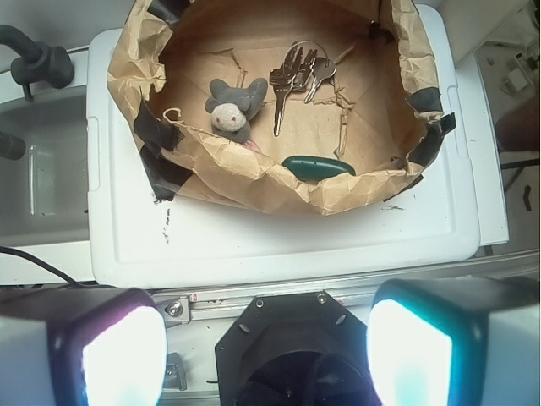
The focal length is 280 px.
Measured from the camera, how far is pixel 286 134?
31.2 cm

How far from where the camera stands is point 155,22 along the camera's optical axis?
22.0 centimetres

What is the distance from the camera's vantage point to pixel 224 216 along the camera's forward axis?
1.087 feet

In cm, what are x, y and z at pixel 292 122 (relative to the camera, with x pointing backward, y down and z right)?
(-31.4, -9.6, 4.0)

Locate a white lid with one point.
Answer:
(279, 240)

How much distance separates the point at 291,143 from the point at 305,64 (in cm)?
9.6

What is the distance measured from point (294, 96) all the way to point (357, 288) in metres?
0.238

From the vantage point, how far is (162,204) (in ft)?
1.091

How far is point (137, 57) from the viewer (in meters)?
0.217

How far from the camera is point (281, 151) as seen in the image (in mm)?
310

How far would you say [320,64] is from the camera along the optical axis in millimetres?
318

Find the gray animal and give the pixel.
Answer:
(232, 105)

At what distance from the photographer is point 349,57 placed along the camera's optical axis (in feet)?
1.035

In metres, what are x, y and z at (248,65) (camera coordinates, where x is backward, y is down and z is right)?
(-0.321, -0.165, -0.009)

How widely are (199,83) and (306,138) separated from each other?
138 millimetres
